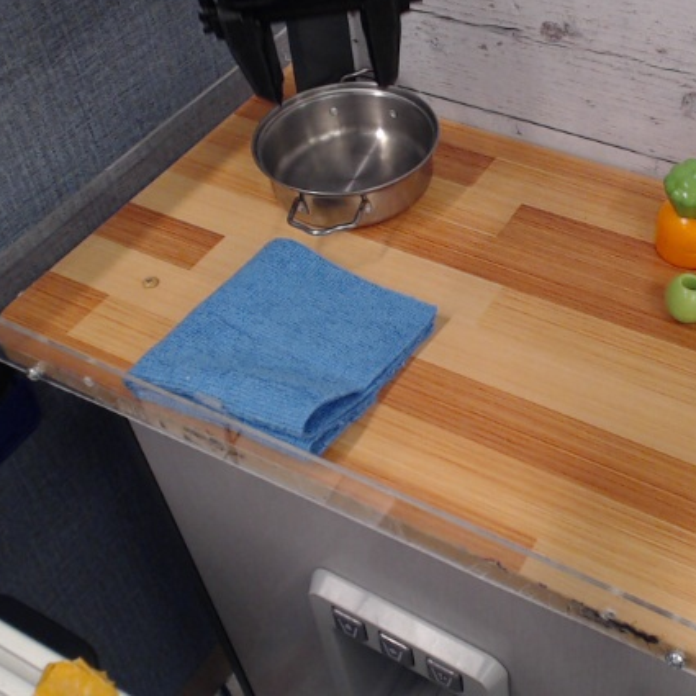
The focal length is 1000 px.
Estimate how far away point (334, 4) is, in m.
0.451
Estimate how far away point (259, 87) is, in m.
0.469
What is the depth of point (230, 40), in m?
0.447
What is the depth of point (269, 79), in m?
0.466
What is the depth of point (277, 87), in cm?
48.1
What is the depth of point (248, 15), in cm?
44.3
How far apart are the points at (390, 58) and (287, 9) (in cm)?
5.1
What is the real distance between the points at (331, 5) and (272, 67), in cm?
4.6
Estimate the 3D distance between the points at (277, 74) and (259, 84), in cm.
2.3
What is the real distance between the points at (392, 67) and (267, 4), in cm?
6.3
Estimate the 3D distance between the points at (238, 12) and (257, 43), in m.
0.016
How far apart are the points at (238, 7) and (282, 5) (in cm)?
2.0
